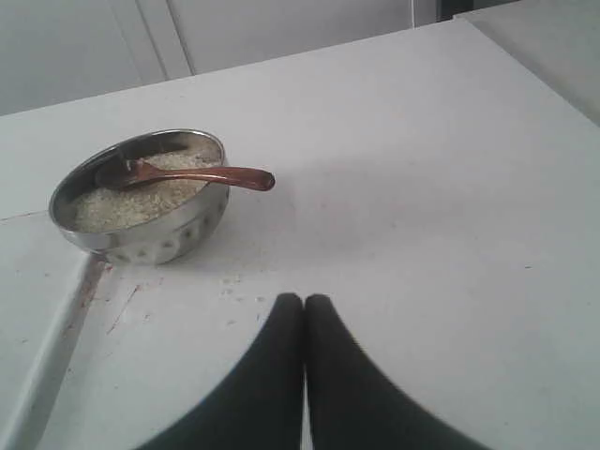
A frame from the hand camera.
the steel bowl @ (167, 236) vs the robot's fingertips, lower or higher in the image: higher
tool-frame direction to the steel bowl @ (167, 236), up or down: down
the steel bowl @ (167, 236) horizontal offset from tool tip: 3.8 in left
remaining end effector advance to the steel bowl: 8.7 in
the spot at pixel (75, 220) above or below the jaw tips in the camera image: above
